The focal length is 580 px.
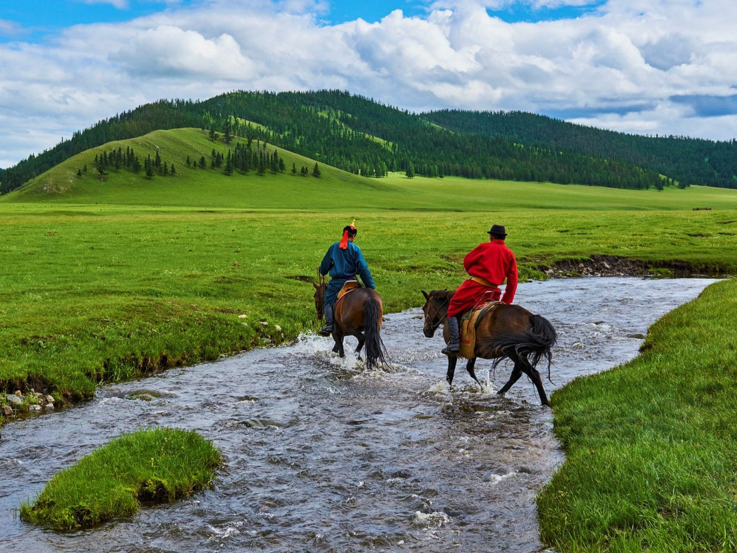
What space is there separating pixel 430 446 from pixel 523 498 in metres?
2.24

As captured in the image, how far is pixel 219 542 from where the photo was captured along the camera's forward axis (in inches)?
273

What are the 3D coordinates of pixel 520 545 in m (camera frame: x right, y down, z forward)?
(1.75, 3.10, 6.71)

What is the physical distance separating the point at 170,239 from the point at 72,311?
3042 centimetres

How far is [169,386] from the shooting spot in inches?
557

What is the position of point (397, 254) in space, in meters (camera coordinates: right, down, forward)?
(2.02, -1.53, 40.70)

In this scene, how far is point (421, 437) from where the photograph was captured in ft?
33.8

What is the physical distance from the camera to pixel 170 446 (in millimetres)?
9254

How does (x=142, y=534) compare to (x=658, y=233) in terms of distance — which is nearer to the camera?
(x=142, y=534)

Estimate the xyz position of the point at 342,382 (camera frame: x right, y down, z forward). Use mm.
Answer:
(-633, 2617, 14400)

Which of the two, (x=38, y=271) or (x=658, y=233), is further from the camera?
(x=658, y=233)

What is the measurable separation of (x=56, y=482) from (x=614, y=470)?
7488 millimetres

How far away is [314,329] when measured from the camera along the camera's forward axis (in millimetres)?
21305

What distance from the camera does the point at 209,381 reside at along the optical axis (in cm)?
1459

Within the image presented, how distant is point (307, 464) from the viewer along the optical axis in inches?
362

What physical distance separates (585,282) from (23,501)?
31.6 m

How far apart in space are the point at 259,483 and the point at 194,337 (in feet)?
32.9

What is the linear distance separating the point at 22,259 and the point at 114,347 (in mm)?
24316

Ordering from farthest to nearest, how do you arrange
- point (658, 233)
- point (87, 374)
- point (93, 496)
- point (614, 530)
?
point (658, 233) > point (87, 374) > point (93, 496) > point (614, 530)

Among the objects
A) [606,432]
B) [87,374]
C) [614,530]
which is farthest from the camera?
[87,374]

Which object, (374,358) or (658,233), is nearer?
(374,358)

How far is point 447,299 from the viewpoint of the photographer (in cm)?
1440

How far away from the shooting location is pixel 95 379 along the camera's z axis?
1432cm
